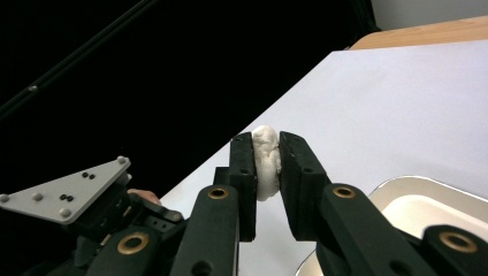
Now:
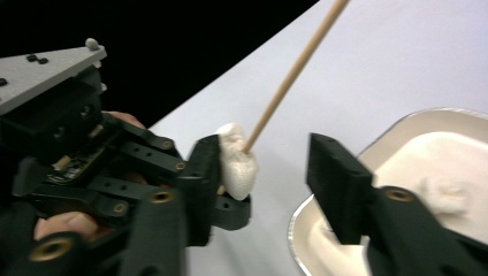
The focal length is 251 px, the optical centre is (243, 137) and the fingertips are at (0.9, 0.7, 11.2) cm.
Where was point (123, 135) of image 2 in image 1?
[145, 211]
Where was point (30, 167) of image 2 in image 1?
[83, 243]
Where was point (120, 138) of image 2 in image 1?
[143, 215]
